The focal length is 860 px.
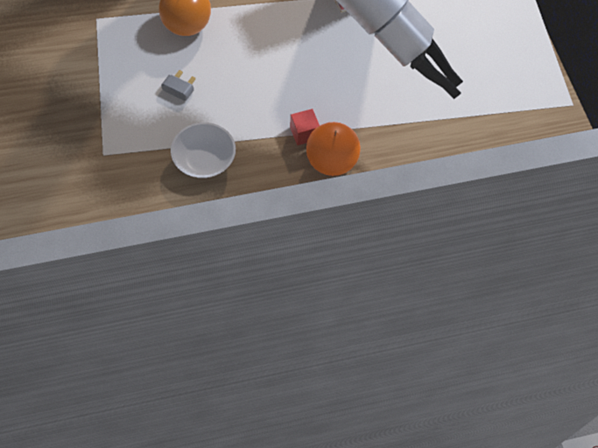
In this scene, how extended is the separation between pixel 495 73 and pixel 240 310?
0.766m

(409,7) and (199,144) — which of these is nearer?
(409,7)

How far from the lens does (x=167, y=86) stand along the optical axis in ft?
3.999

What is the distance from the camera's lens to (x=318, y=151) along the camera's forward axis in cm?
113.3

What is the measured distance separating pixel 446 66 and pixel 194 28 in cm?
38.3

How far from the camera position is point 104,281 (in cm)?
54.6

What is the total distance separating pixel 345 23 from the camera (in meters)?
1.305

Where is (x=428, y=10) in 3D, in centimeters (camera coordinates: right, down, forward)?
(20.0, -32.9, 132.1)

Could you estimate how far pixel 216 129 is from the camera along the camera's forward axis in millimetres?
1183

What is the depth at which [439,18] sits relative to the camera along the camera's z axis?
51.77 inches

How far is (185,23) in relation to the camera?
4.045ft

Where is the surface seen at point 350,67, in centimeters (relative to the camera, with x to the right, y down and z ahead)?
(7.6, -23.1, 126.6)

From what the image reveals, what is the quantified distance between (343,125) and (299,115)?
2.85 inches

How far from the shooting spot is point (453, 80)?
109.0cm

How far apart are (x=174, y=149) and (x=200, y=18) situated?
0.693 feet
